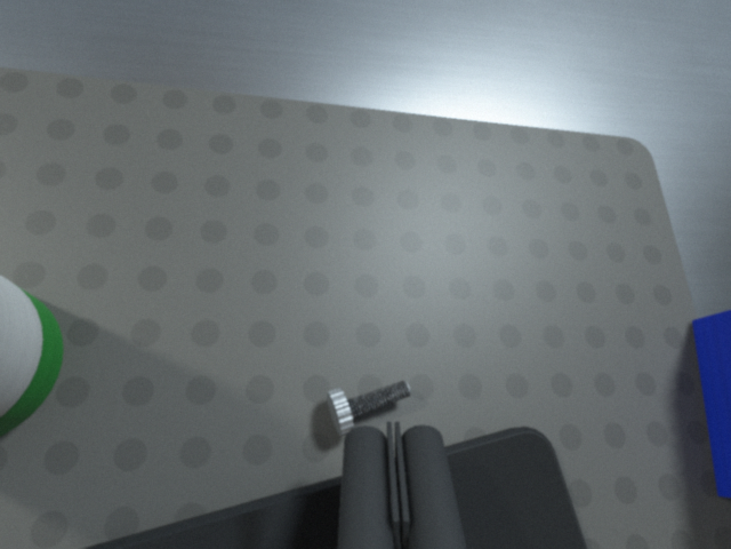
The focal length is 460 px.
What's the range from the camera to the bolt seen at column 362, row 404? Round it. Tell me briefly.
Around 6 in.
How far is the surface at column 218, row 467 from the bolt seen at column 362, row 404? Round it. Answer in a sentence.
I get 2 in.
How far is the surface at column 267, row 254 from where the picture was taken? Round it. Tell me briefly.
7 in from the camera.
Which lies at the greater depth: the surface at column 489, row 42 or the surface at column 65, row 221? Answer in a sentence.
The surface at column 489, row 42 is the more distant one.
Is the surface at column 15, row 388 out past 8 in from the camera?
No.
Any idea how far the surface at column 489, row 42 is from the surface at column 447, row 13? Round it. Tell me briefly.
Just about 1 in.
